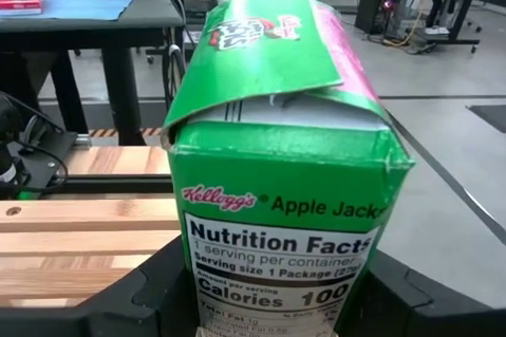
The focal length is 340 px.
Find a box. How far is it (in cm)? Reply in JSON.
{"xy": [291, 161], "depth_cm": 5.5}
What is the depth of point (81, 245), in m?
0.187
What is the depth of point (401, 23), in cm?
372.6
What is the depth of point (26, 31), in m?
0.660
